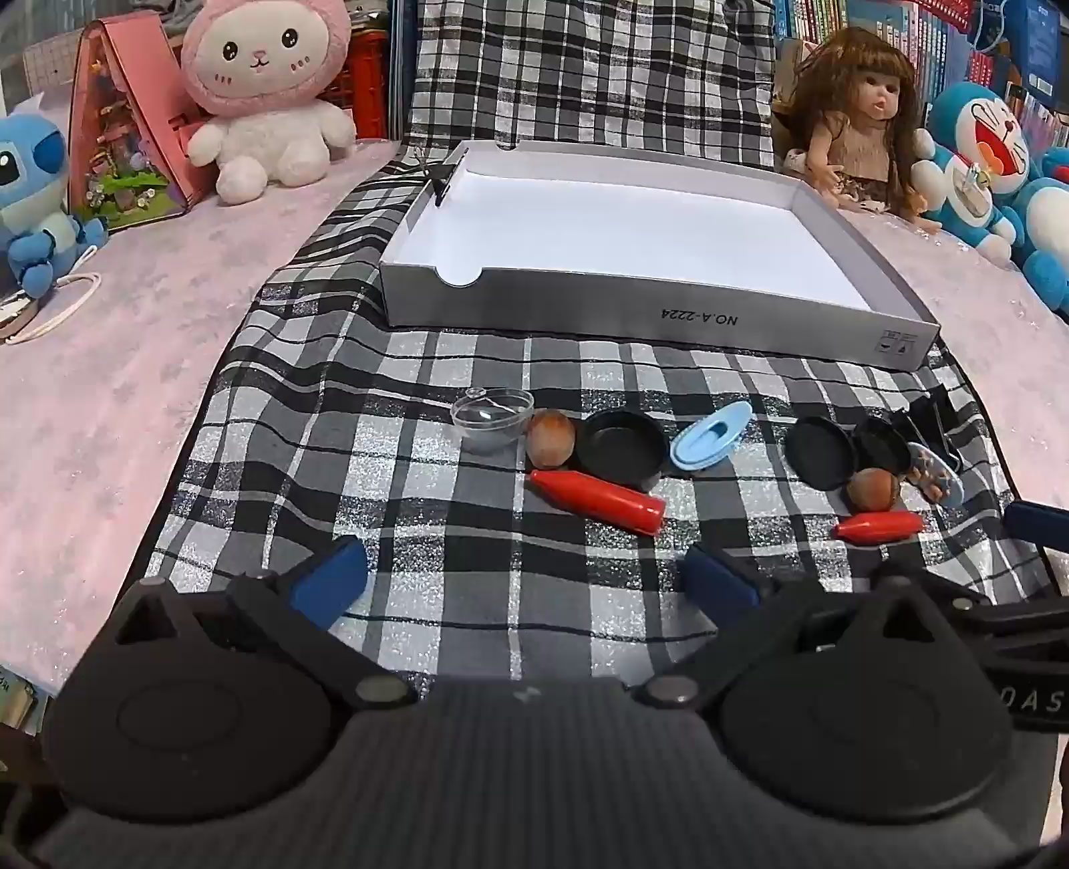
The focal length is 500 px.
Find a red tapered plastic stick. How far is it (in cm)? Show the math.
Location: (580, 493)
Opposite edges: (529, 476), (662, 520)
Size in pixels = √((662 − 529)² + (520 − 476)²) = 140 px
Actual size ≈ 4.6 cm
Distance from the camera = focal length × actual size ÷ size in pixels = 500 × 4.6 ÷ 140 = 16.4 cm
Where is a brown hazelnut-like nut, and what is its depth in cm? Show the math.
Location: (551, 432)
Opposite edges: (550, 410), (550, 468)
Size in pixels = 468 − 410 = 58 px
Actual size ≈ 2.1 cm
Distance from the camera = focal length × actual size ÷ size in pixels = 500 × 2.1 ÷ 58 = 18.1 cm
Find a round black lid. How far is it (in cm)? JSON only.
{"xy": [818, 448], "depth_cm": 18.3}
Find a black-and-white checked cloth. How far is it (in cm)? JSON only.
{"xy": [325, 436], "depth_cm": 18.1}
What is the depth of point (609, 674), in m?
0.126
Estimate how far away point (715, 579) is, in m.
0.109
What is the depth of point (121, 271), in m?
0.300
